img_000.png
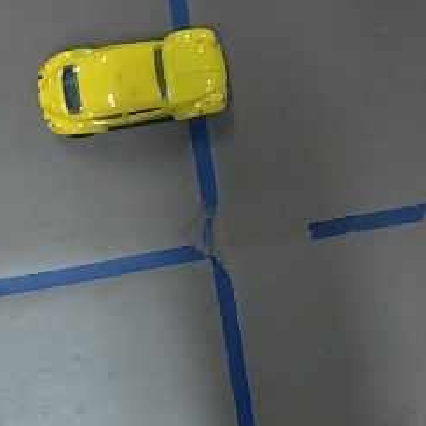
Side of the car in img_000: left.
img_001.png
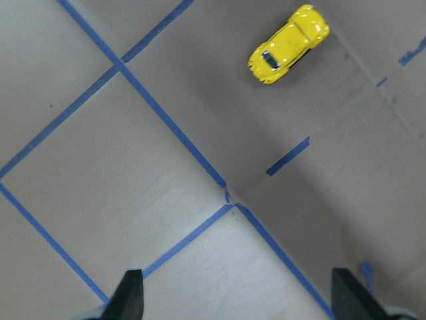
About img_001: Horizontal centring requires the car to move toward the left.
